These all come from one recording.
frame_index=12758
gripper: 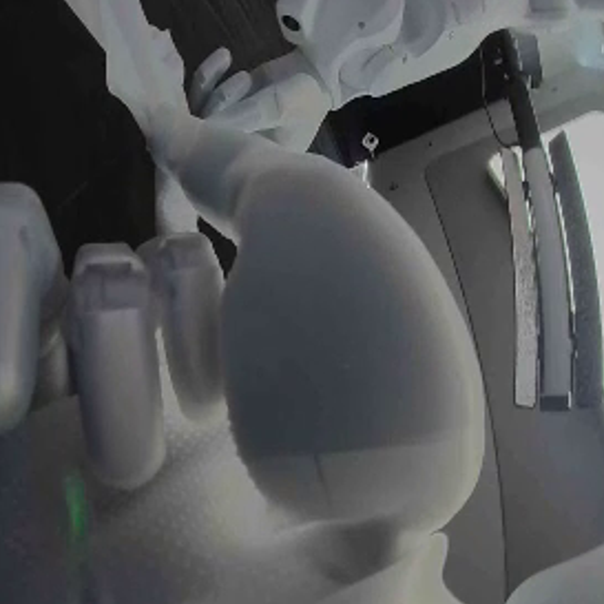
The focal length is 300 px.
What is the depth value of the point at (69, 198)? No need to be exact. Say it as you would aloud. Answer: forty-four centimetres
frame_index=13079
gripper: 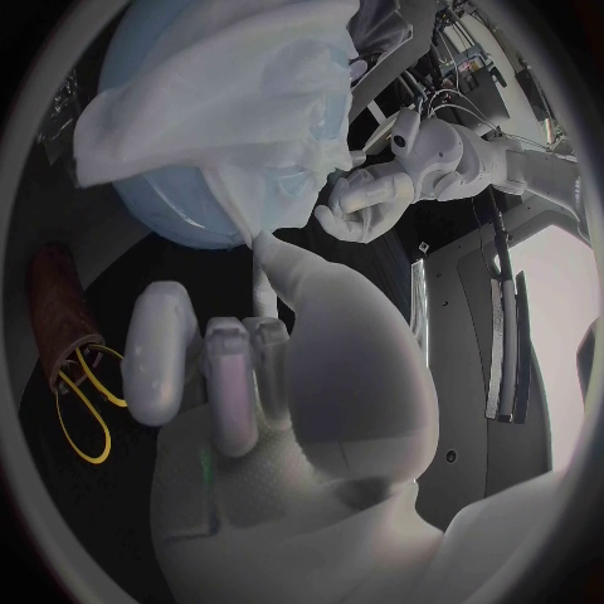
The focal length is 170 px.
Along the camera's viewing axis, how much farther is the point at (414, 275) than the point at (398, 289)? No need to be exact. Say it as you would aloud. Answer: fifty-two centimetres
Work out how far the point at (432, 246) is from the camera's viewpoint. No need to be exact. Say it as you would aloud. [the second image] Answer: two hundred sixteen centimetres
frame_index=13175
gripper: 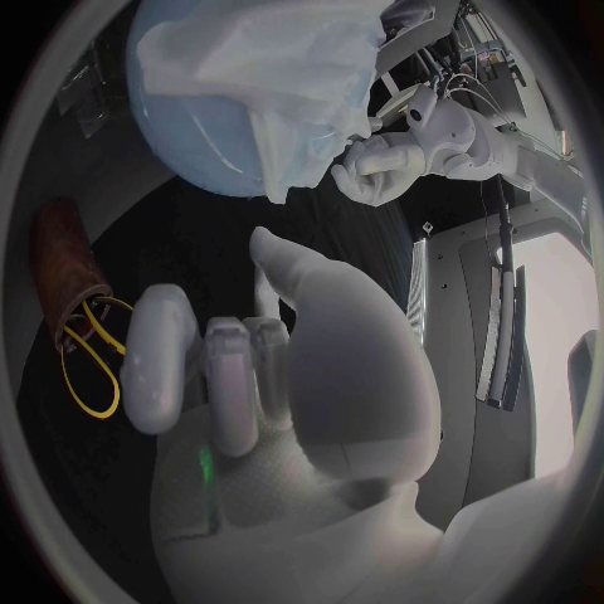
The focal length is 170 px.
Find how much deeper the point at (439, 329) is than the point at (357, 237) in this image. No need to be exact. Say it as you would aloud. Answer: twenty centimetres
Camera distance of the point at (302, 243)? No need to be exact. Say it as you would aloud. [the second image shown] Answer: eighty-nine centimetres
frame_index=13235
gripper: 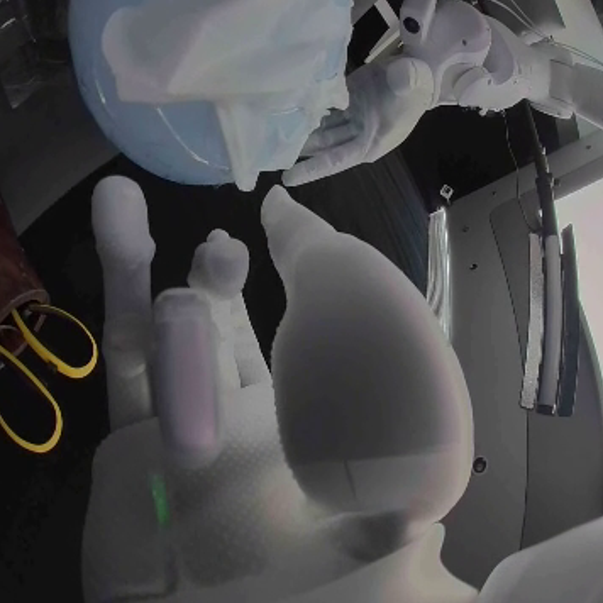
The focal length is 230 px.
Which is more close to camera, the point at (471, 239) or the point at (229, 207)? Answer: the point at (229, 207)
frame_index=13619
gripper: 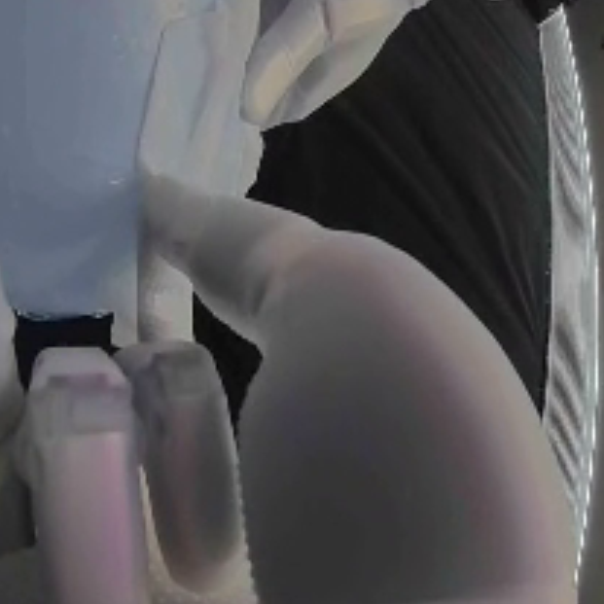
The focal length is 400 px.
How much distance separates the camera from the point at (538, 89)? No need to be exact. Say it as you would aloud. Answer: one hundred ninety-eight centimetres
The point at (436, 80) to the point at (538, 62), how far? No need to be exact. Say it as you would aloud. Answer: one hundred thirty-seven centimetres
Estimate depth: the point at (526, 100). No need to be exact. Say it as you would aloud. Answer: one hundred eighty-two centimetres
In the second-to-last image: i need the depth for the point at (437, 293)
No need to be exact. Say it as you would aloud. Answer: one hundred ninety-one centimetres
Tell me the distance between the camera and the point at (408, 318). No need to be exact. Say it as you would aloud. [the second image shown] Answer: one hundred seventy-eight centimetres
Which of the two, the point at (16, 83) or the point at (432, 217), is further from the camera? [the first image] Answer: the point at (432, 217)
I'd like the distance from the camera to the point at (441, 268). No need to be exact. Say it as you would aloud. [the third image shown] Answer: one hundred seventy-four centimetres
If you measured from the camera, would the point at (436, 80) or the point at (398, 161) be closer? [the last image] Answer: the point at (398, 161)
